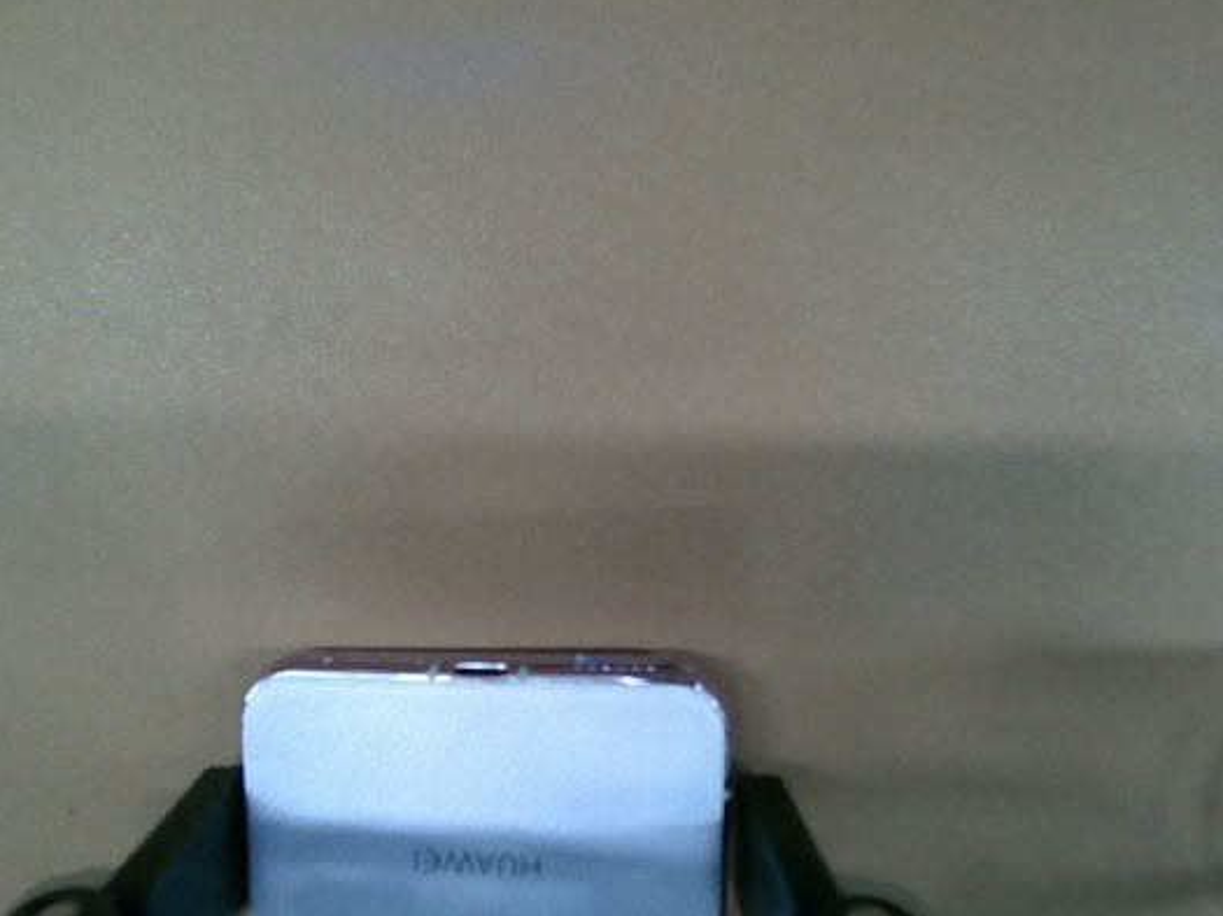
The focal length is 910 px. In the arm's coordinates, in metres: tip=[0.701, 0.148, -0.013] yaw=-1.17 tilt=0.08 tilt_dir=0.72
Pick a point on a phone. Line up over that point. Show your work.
Phone: at (488, 830)
Spot straight below the gripper: (503, 802)
Error right in the picture ≈ -0.001 m
Error up in the picture ≈ 0.006 m (as if seen from straight overhead; perspective puts the point's pixel below the landing spot)
Picture right, in the arm's axes = (cos(yaw), sin(yaw)) = (cos(-1.17), sin(-1.17)) = (0.390, -0.921)
Picture up, in the arm's axes = (-sin(yaw), cos(yaw)) = (0.921, 0.390)
Move = error right · picture right + error up · picture up = -0.001 · (0.390, -0.921) + 0.006 · (0.921, 0.390) = (0.005, 0.003) m
Goal = tip + move = (0.701, 0.148) + (0.005, 0.003) = (0.706, 0.151) m
Length of the move = √(0.005² + 0.003²) = 0.006 m
Already lined up (within 0.02 m)? 0.006 < 0.02, so yes
